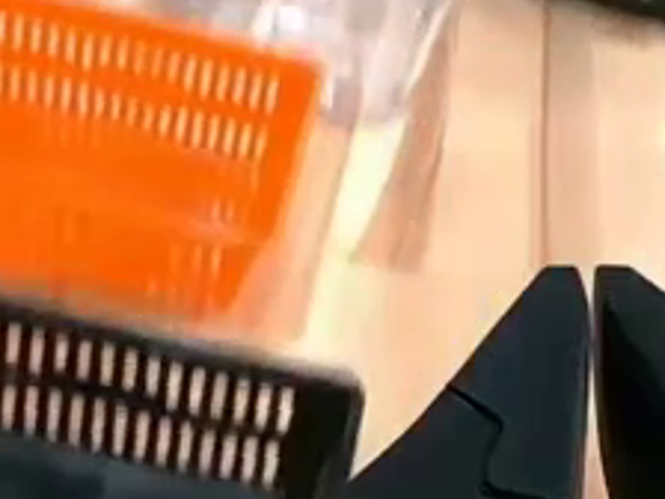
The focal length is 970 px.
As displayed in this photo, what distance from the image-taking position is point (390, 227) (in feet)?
1.374

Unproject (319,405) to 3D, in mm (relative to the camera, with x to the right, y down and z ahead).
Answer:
(-2, 45, 297)

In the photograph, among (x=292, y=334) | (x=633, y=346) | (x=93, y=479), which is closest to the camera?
(x=633, y=346)

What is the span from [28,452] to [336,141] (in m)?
0.195

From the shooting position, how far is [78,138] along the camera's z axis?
0.424 m

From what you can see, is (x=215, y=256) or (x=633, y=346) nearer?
(x=633, y=346)

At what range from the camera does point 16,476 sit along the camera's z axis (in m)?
0.314

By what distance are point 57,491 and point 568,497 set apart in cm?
27.5

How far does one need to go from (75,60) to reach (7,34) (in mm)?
27

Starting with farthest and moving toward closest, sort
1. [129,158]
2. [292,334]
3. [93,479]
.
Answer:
1. [129,158]
2. [292,334]
3. [93,479]

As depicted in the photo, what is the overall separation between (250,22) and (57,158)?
5.46 inches

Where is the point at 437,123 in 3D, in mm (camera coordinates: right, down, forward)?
(53, -62, 475)

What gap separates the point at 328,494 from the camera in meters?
0.285

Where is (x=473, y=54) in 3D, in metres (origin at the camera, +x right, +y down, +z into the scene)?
(0.078, -0.107, 0.525)

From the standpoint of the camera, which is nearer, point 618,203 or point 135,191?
point 135,191

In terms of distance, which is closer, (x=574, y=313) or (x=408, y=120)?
(x=574, y=313)

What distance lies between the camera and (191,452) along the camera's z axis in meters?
0.316

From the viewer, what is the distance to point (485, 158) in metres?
0.464

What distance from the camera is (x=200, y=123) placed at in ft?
1.375

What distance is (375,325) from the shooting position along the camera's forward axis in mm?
381

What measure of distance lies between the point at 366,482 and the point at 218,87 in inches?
14.11

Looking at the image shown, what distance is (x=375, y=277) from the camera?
399 mm
